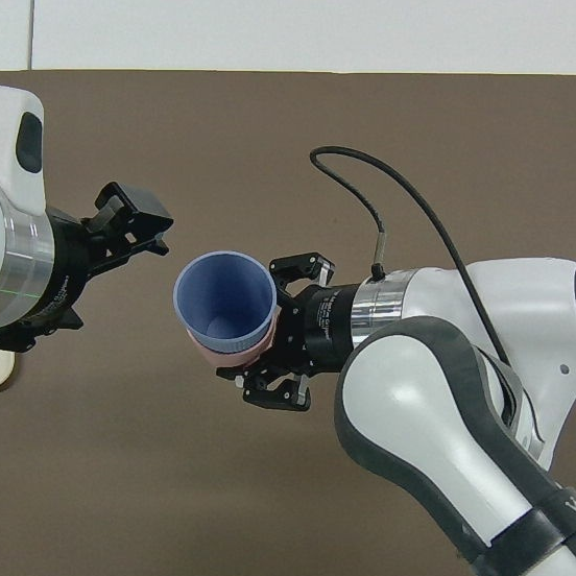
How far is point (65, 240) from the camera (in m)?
0.418
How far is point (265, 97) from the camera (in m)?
0.893
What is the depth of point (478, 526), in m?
0.372
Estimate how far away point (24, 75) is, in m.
0.896
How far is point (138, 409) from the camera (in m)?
0.852
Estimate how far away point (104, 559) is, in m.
0.840
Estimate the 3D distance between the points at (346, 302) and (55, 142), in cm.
52.9
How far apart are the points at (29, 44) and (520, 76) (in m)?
0.622
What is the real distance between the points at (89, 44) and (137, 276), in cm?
31.0
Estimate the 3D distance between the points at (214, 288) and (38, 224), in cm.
27.3
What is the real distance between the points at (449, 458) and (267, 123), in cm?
63.6
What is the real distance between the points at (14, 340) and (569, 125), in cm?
71.1
